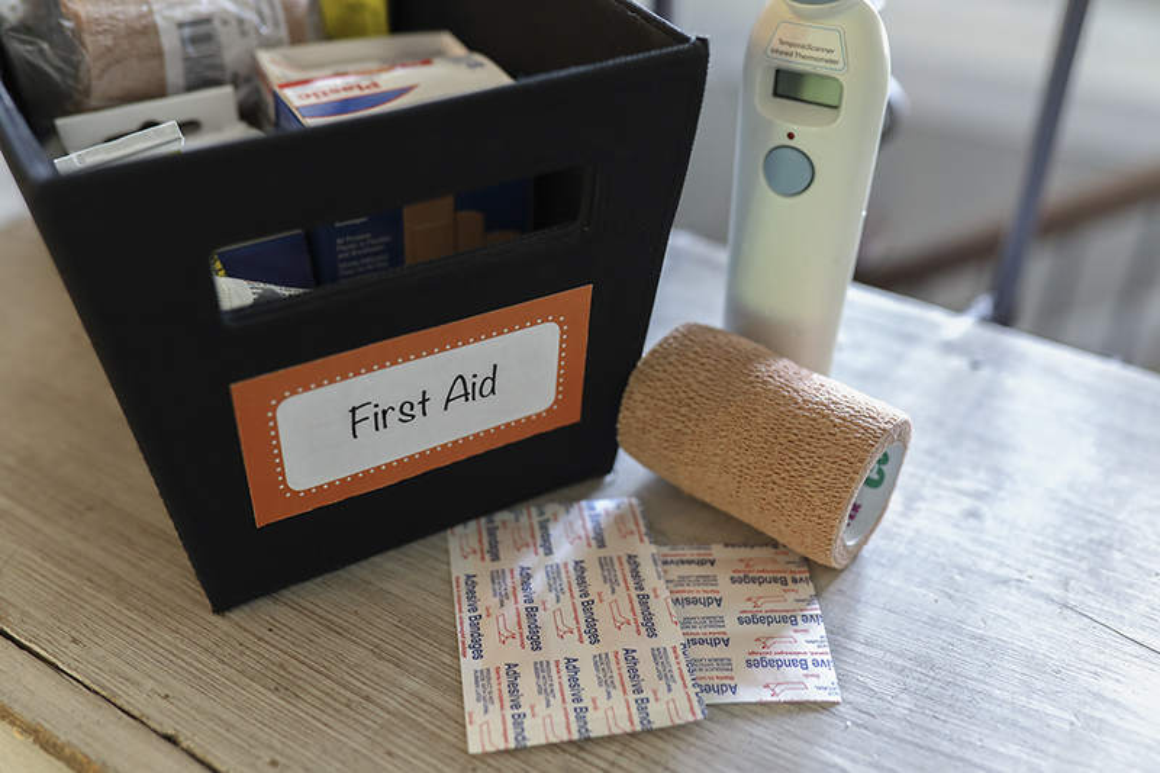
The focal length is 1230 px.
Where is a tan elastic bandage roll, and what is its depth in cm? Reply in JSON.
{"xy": [766, 441], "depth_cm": 32.2}
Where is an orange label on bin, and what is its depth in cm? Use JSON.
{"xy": [411, 405], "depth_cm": 30.5}
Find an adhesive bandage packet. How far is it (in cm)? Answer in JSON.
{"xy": [567, 627], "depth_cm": 31.5}
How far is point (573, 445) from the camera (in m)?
0.348
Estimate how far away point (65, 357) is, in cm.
39.4
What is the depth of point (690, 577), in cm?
33.0
